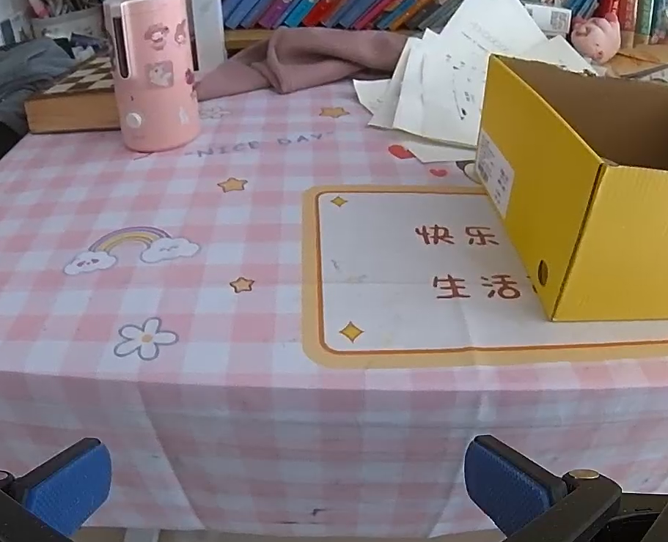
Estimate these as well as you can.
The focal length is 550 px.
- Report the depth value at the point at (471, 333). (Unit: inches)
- I'd estimate 13.4 in.
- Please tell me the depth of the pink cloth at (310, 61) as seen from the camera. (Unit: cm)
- It's roughly 71.0 cm from the lens.
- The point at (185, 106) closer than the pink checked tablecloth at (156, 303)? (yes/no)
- no
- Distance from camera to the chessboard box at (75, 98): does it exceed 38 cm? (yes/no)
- yes
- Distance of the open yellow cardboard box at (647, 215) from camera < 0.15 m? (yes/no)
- no
